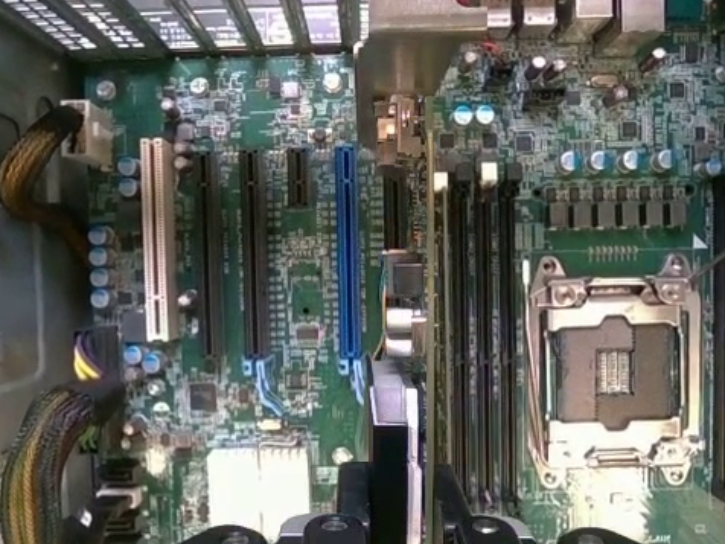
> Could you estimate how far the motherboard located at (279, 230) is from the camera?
10.4 in
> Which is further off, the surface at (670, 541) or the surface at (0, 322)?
the surface at (670, 541)
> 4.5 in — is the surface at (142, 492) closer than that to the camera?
no
